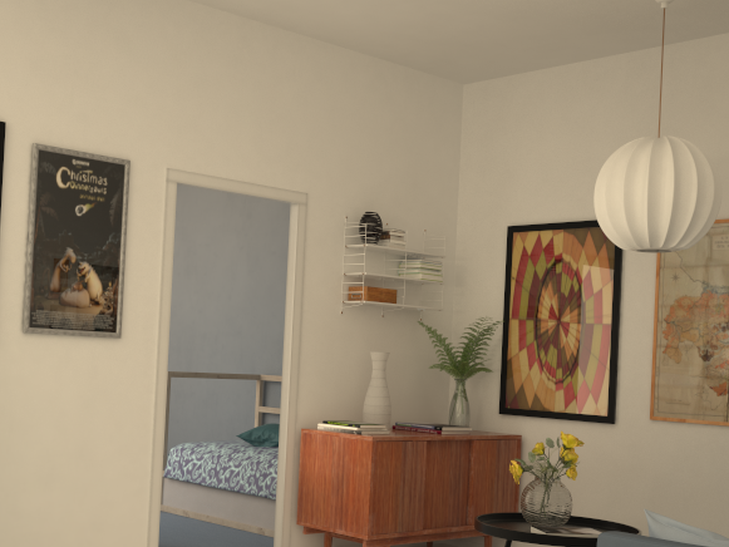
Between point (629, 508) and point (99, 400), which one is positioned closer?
point (99, 400)

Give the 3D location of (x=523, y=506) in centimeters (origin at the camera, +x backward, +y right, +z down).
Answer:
(-535, 76, 111)

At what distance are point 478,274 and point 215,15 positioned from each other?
232cm

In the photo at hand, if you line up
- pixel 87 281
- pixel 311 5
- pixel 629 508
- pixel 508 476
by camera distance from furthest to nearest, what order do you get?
pixel 508 476 → pixel 629 508 → pixel 311 5 → pixel 87 281

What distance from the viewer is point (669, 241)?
499cm

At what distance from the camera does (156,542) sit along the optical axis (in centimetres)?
543

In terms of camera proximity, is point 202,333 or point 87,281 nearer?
point 87,281

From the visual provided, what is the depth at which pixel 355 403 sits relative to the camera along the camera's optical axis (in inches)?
254

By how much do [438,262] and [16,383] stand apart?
278cm

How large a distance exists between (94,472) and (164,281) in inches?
39.6

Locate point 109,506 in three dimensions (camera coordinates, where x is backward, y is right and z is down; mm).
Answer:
(-5250, -1229, 1124)

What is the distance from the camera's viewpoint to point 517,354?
6.70 metres

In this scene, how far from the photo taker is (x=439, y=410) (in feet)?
22.9

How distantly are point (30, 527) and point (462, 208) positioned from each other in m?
3.44

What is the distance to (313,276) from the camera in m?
6.25

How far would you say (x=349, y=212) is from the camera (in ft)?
21.2

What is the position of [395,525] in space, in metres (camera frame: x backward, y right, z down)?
(-5.84, 0.17, 1.33)

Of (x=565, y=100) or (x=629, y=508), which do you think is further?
(x=565, y=100)

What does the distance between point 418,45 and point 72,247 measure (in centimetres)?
238

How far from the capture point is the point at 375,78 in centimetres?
664

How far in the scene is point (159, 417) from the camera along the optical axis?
215 inches

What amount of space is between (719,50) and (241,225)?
3.92 m

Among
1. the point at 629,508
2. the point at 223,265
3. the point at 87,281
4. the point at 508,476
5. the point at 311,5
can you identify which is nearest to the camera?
the point at 87,281
